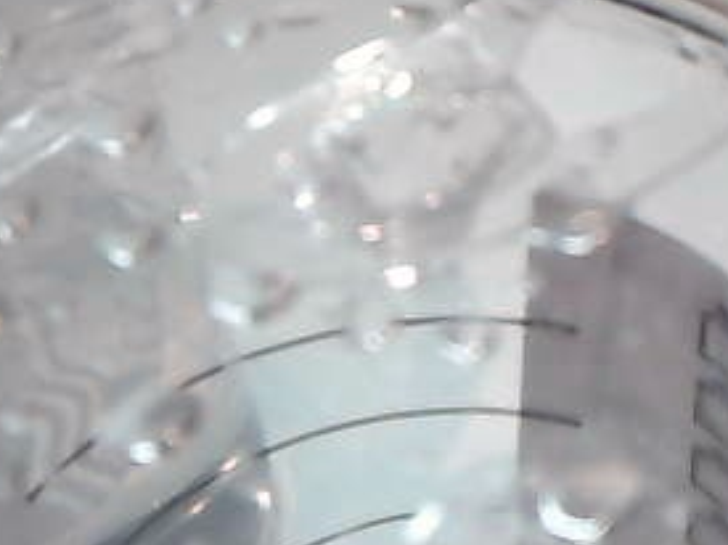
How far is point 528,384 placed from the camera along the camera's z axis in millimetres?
142

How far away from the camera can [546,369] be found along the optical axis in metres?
0.143

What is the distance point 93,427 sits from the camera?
0.139 meters

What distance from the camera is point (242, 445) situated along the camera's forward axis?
14.0cm

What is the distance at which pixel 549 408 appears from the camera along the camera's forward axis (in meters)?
0.140

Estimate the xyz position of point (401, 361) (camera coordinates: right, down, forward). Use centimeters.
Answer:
(0.4, 1.1, 14.4)

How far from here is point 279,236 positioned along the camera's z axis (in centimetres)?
15.2

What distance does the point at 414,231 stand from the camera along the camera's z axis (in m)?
0.152

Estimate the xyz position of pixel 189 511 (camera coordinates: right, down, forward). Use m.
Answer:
(-0.019, 0.027, 0.136)

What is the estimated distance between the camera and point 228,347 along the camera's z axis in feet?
0.476

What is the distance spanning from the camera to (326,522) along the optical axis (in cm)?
13.6

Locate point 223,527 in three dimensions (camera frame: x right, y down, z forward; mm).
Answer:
(-15, 28, 135)
